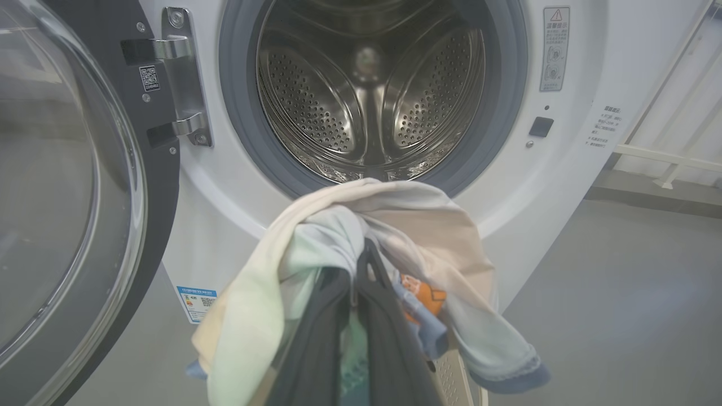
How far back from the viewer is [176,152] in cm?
28.1

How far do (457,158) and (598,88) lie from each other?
6.35 inches

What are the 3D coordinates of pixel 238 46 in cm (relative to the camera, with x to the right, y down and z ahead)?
(-12.1, -15.4, 27.7)

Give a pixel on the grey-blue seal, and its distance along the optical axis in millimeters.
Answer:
(237, 124), 320 millimeters

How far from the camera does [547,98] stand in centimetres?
30.0

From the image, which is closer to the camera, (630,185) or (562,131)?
(562,131)

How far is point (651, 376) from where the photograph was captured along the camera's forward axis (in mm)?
531

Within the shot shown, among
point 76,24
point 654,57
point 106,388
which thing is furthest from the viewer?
point 106,388

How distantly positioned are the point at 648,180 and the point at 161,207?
2013 millimetres

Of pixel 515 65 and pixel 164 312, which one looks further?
pixel 164 312

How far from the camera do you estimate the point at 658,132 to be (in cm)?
120.2

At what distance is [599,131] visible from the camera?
30.2 cm

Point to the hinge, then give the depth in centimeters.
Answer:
(180, 78), 27.6 centimeters

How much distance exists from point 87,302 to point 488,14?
404mm

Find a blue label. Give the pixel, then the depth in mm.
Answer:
(197, 296), 459 mm

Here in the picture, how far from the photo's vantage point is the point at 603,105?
28.6 centimetres

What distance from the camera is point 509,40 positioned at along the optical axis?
268 mm

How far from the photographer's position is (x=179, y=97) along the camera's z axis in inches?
11.03

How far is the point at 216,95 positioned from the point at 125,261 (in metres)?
0.201

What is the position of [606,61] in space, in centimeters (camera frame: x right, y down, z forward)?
(25.0, -13.7, 26.3)
